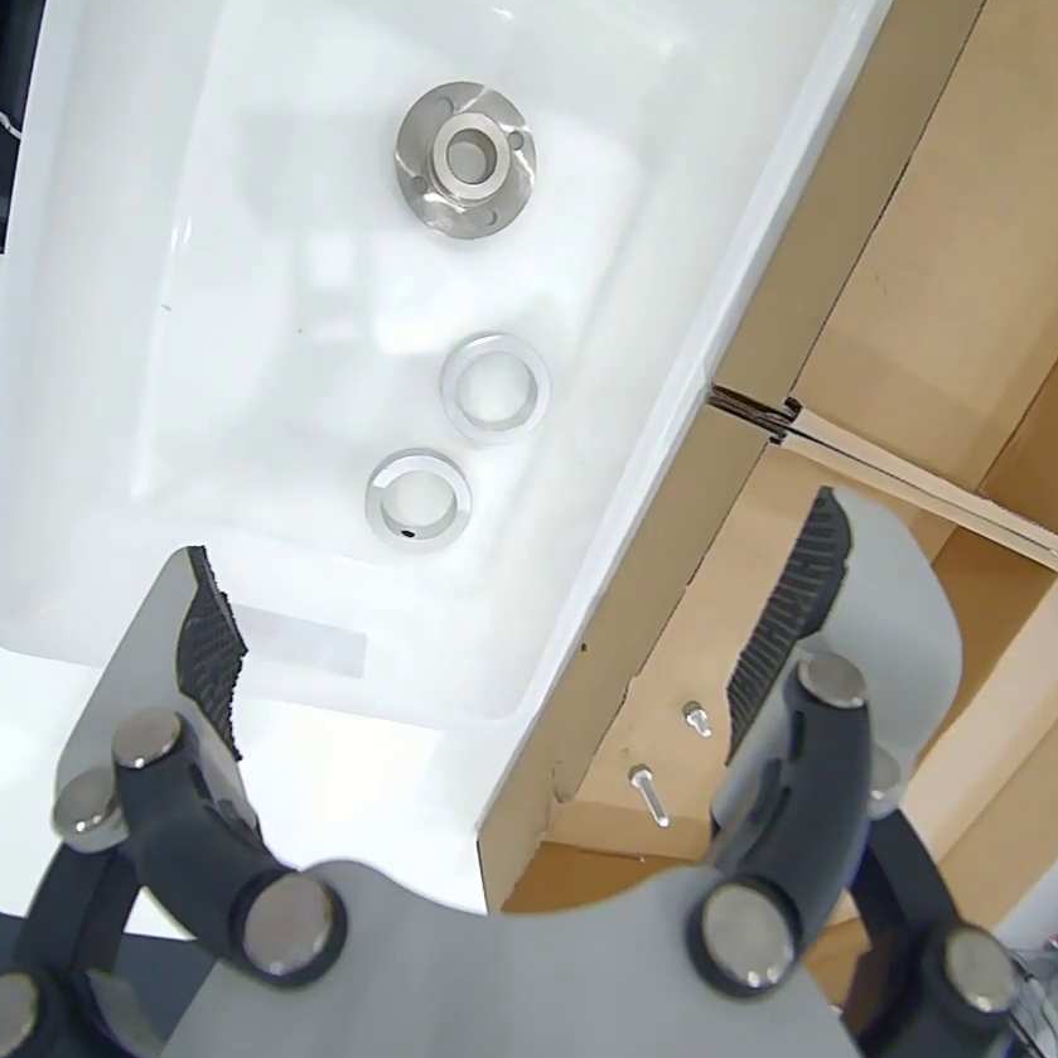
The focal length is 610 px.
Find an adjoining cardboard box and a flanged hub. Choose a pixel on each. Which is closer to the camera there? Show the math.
Adjoining cardboard box: pixel (686, 581), depth ≈ 27.0 cm
Flanged hub: pixel (467, 162), depth ≈ 22.7 cm
Compare the depths: 22.7 < 27.0
Closer: flanged hub
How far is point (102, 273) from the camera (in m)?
0.233
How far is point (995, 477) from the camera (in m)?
0.352
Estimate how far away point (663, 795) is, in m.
0.416
